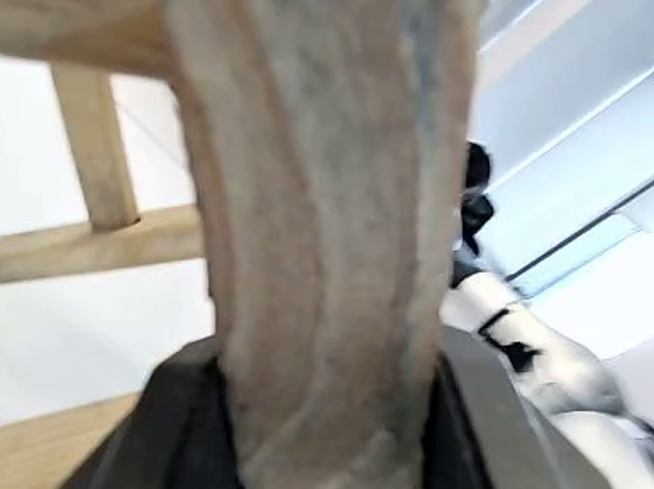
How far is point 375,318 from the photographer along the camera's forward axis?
66 mm

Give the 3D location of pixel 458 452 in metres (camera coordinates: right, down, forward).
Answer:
(0.016, 0.025, 0.061)

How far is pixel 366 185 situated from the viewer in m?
0.06

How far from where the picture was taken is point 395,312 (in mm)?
66

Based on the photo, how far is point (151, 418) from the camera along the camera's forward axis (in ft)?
0.20

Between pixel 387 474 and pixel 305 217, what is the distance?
0.136 feet

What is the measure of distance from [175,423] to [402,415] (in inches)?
1.23

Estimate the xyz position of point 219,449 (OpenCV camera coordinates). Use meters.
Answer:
(-0.015, 0.028, 0.067)

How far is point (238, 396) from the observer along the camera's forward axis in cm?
6.9

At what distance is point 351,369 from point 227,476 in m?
0.03

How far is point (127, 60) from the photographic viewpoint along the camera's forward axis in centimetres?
7.2

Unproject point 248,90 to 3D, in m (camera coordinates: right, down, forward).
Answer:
(-0.009, -0.017, 0.059)

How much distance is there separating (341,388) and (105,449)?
0.03 metres

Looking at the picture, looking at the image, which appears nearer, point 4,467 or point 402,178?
point 402,178

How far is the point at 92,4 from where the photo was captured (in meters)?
0.07

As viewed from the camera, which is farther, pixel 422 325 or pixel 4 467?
pixel 4 467

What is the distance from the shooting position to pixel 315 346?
0.07 metres

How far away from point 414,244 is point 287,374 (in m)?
0.02

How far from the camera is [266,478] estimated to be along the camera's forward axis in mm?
74
